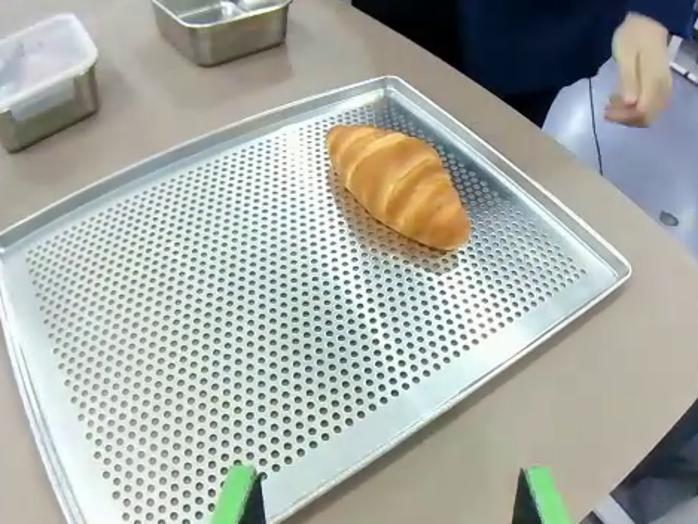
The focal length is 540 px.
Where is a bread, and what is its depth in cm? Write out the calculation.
Position in the image: (395, 174)
Edges: (370, 213), (434, 149)
Apparent size = sqrt((434 - 370)^2 + (213 - 149)^2) = 91 px
Actual size: about 6.6 cm
Depth = focal length * actual size / apparent size = 540 * 6.6 / 91 = 39.2 cm
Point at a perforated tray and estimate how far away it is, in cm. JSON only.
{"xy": [210, 313], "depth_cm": 33.4}
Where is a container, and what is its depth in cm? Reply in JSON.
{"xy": [34, 60], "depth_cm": 48.1}
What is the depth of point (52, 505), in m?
0.255
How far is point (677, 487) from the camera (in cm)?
119.5
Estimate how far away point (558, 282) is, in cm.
37.6
